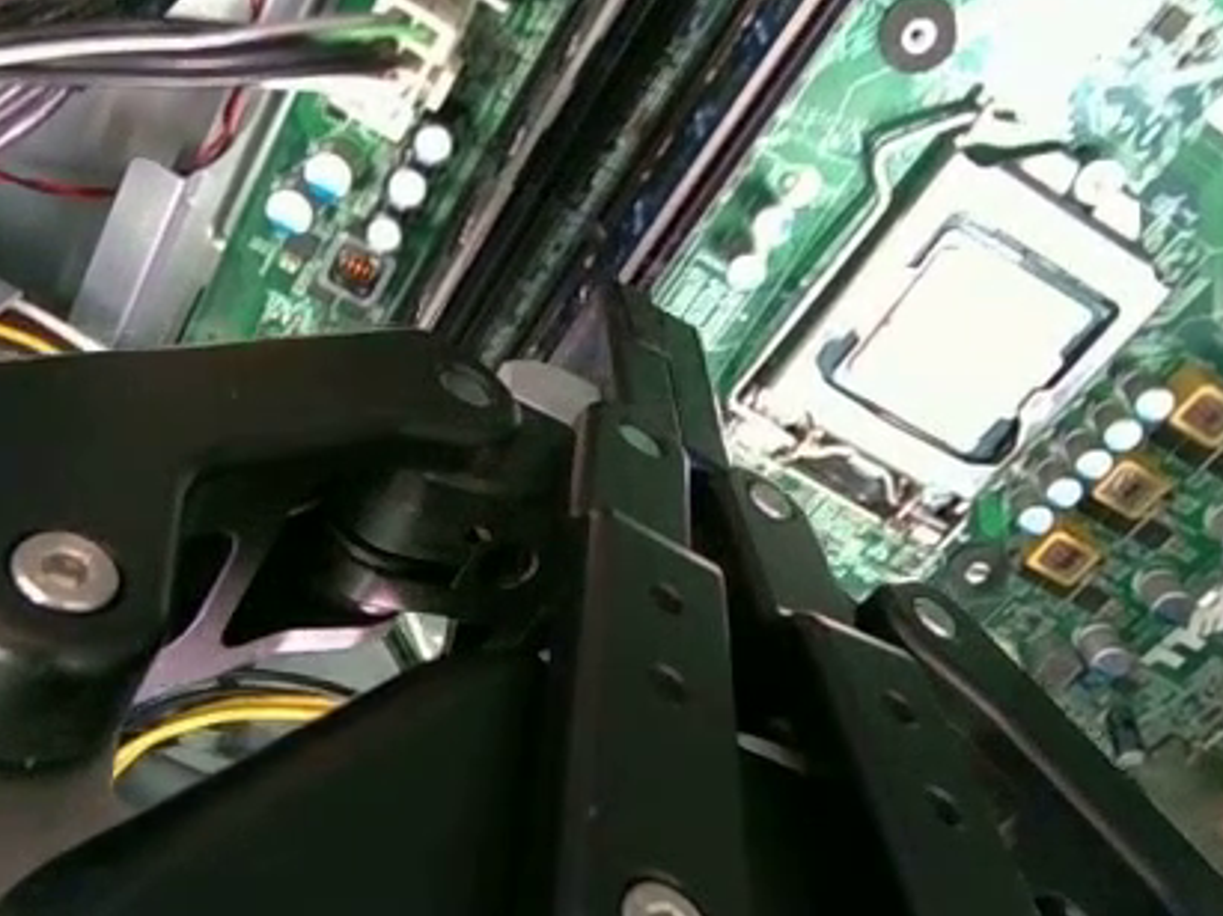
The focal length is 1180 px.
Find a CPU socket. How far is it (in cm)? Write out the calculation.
Pixel: (968, 319)
Endpoints: (856, 454), (1068, 201)
Apparent size = √((1068 − 856)² + (454 − 201)²) = 330 px
Actual size ≈ 5.6 cm
Depth = focal length × actual size / apparent size = 1180 × 5.6 / 330 = 20.0 cm
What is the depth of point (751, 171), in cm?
19.5
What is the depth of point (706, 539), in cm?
12.7
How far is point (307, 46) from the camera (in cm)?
15.2
